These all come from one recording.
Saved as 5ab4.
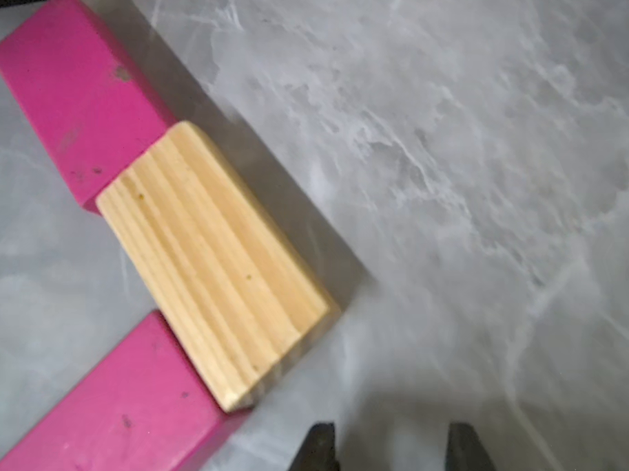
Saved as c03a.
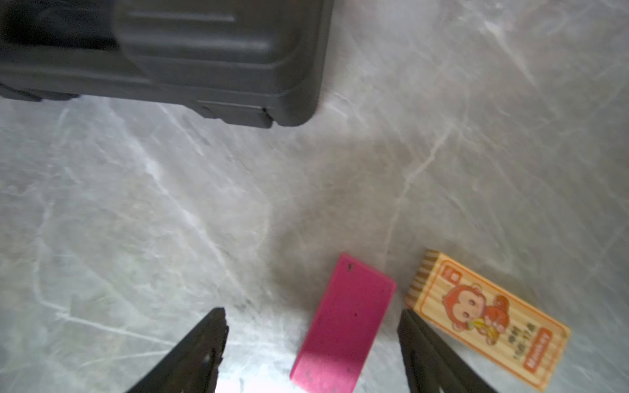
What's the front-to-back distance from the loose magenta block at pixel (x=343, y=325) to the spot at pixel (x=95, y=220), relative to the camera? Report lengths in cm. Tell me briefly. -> Depth difference is 3.6 cm.
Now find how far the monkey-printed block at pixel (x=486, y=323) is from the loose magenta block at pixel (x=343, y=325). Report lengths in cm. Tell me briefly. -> I'd say 6.3 cm.
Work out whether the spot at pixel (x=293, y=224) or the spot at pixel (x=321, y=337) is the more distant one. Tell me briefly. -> The spot at pixel (x=293, y=224), I'd say.
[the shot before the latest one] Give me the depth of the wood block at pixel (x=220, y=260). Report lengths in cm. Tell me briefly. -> Estimated at 11.0 cm.
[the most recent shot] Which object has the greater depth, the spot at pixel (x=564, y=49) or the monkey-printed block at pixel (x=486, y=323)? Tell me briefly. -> The spot at pixel (x=564, y=49) is more distant.
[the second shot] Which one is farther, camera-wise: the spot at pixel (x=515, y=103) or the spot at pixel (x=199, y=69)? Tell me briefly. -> The farther one is the spot at pixel (x=515, y=103).
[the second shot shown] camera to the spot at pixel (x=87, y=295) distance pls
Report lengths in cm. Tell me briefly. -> The depth is 13.5 cm.
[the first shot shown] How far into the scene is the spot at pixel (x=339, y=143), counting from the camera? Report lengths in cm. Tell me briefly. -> 12.3 cm or so.
